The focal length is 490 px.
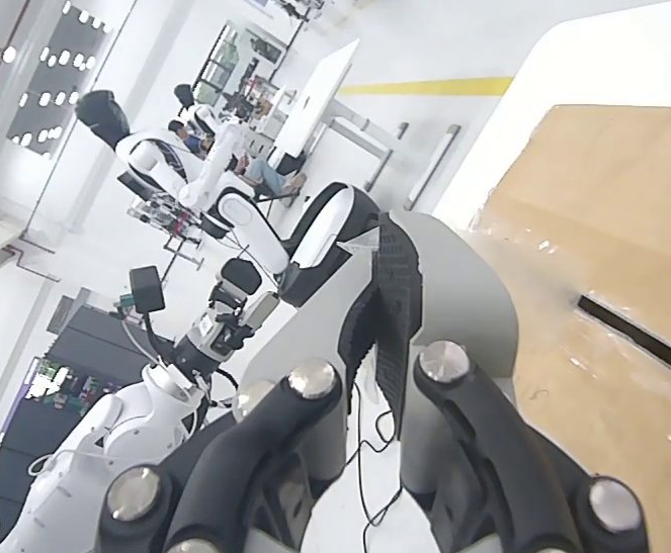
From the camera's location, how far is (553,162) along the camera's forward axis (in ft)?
1.02

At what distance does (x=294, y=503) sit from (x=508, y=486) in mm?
36

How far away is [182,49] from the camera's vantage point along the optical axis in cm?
686.9

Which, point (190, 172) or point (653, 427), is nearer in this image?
point (653, 427)

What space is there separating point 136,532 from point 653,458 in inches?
7.22

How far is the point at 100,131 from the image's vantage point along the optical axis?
7.312ft

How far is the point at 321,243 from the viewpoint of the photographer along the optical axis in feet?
7.59

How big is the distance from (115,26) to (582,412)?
810.1cm

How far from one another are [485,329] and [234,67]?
7.45 meters

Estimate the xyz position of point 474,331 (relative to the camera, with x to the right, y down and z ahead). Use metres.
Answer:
(0.027, 0.011, 0.096)

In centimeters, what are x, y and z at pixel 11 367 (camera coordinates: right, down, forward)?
(-444.8, 123.5, 704.0)

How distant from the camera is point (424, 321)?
3.81 inches

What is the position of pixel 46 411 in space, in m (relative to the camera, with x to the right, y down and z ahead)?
(-2.825, 1.311, 5.008)

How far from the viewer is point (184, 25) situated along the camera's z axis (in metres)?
6.79

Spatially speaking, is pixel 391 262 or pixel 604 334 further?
pixel 604 334

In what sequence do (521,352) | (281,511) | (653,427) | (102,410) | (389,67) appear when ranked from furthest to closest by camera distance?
(389,67) > (102,410) > (521,352) > (653,427) > (281,511)

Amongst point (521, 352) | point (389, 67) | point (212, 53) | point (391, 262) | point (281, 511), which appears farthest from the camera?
point (212, 53)

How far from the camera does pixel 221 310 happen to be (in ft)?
2.05

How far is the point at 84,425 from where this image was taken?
606 mm

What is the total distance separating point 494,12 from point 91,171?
21.523ft

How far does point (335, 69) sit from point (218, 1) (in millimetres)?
5670

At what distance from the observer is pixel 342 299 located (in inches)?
4.43

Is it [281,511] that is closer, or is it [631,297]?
[281,511]
